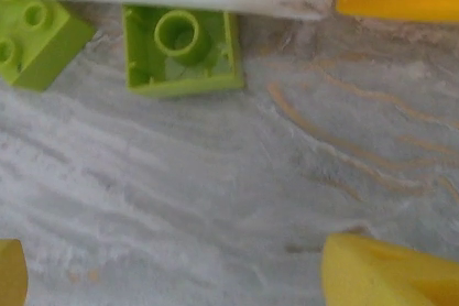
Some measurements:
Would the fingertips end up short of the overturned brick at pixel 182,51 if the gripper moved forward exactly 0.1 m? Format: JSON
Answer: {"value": false}
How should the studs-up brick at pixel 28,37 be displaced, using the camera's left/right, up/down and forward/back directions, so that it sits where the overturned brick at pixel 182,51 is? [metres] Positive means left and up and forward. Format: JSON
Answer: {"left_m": -0.051, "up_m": -0.006, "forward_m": -0.019}
